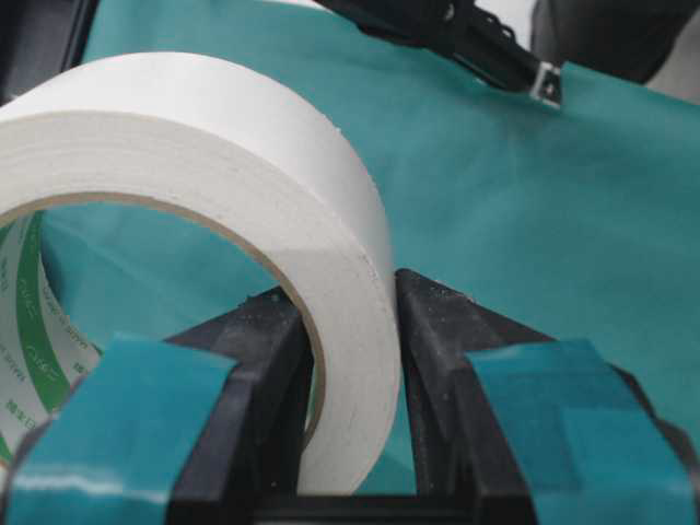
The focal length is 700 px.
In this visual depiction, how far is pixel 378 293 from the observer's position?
11.9 cm

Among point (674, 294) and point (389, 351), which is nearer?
point (389, 351)

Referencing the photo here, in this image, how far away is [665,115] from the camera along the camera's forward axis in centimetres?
32.6

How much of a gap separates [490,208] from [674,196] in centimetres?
9.3

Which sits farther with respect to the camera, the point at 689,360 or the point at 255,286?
the point at 255,286

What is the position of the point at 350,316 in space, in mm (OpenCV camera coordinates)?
(2, 10, 122)

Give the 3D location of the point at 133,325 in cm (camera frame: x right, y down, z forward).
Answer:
(-16.0, 5.3, 54.4)

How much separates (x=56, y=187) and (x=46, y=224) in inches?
21.66

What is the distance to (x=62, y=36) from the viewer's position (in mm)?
643

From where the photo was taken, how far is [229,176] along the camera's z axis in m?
0.109

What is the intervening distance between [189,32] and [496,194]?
11.85 inches

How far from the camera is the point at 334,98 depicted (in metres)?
0.458

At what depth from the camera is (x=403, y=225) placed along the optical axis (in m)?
0.412

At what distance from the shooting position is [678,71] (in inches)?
13.61

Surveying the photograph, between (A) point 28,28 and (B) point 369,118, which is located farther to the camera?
(A) point 28,28

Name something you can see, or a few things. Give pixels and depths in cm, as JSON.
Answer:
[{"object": "roll", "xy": [220, 186], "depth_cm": 11.0}]

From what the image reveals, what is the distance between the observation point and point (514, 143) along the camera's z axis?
0.373 m
